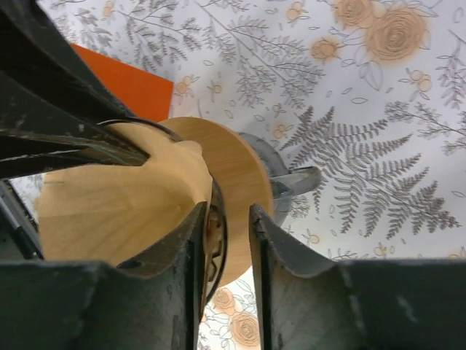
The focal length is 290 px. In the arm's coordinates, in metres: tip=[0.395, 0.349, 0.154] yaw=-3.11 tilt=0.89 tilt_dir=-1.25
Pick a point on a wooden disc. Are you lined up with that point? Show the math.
Wooden disc: at (234, 163)
Going straight down, the gripper lands at: (227, 209)
Offset right in the picture ≈ -0.006 m (as if seen from straight overhead; perspective puts the point's pixel right of the landing spot)
Offset up in the picture ≈ 0.024 m
Picture right, in the arm's axes = (cos(yaw), sin(yaw)) = (cos(-3.11), sin(-3.11)) = (-1.000, -0.032)
Picture up, in the arm's axes = (-sin(yaw), cos(yaw)) = (0.032, -1.000)
Move = offset right * picture right + offset up * picture up = -0.006 * (-1.000, -0.032) + 0.024 * (0.032, -1.000) = (0.007, -0.024) m
Goal = tip + move = (0.395, 0.349) + (0.007, -0.024) = (0.402, 0.325) m
Length of the move = sqrt(0.007^2 + (-0.024)^2) = 0.025 m
Lined up (within 0.02 m)? 0.025 >= 0.02, so no
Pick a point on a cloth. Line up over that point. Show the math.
Cloth: at (352, 85)
Going straight down, the gripper lands at: (227, 209)
Offset right in the picture ≈ 0.068 m
Offset up in the picture ≈ 0.091 m
Picture right, in the arm's axes = (cos(yaw), sin(yaw)) = (cos(-3.11), sin(-3.11)) = (-1.000, -0.032)
Picture up, in the arm's axes = (-sin(yaw), cos(yaw)) = (0.032, -1.000)
Move = offset right * picture right + offset up * picture up = 0.068 * (-1.000, -0.032) + 0.091 * (0.032, -1.000) = (-0.065, -0.093) m
Goal = tip + move = (0.395, 0.349) + (-0.065, -0.093) = (0.330, 0.256) m
Length of the move = sqrt((-0.065)^2 + (-0.093)^2) = 0.113 m
Lined up already (within 0.02 m)? 0.113 >= 0.02, so no
